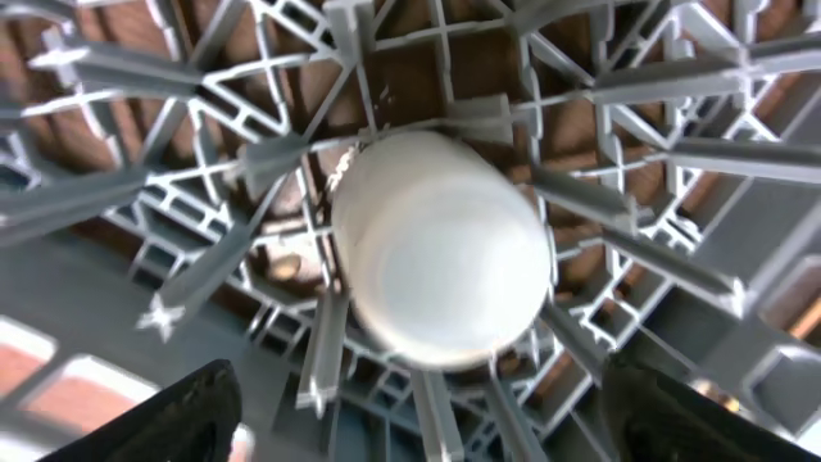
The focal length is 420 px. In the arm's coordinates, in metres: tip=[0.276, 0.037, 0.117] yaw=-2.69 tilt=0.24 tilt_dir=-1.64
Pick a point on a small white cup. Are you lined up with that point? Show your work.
Small white cup: pixel (441, 250)
Spot straight below the gripper: (401, 338)
Offset right in the picture ~ 0.010 m
Offset up in the picture ~ 0.024 m
Picture right, in the arm's axes = (cos(yaw), sin(yaw)) = (cos(-2.69), sin(-2.69)) = (-0.900, -0.436)
Picture up, in the arm's axes = (-sin(yaw), cos(yaw)) = (0.436, -0.900)
Move = offset right * picture right + offset up * picture up = 0.010 * (-0.900, -0.436) + 0.024 * (0.436, -0.900) = (0.001, -0.026) m
Goal = tip + move = (0.276, 0.037) + (0.001, -0.026) = (0.277, 0.011) m
Length of the move = sqrt(0.001**2 + (-0.026)**2) = 0.026 m
Lined up (within 0.02 m)? 0.026 >= 0.02, so no
